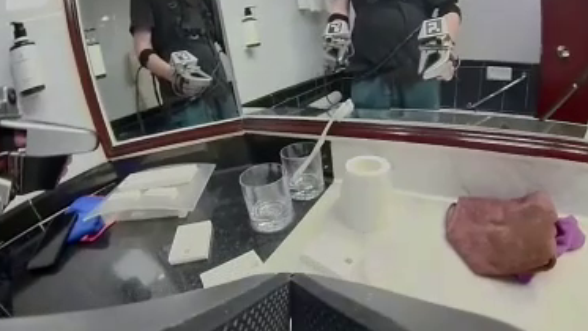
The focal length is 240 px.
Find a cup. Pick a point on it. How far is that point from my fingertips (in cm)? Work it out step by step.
Where the fingertips would meet: pixel (280, 264), depth ≈ 10.7 cm
Cup: pixel (271, 204), depth ≈ 36.4 cm
Forward = object depth - fingertip depth = 36.4 - 10.7 = 25.7 cm
Right of the fingertips ≈ -3.0 cm
Down from the fingertips ≈ 2.8 cm
Straight-line distance = sqrt(forward^2 + right^2 + down^2) = sqrt(25.7^2 + (-3.0)^2 + 2.8^2) = 26.0 cm
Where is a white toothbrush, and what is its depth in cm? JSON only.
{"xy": [346, 109], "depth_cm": 42.2}
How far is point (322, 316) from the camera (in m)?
0.082
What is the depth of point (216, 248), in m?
0.359
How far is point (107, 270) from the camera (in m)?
0.317
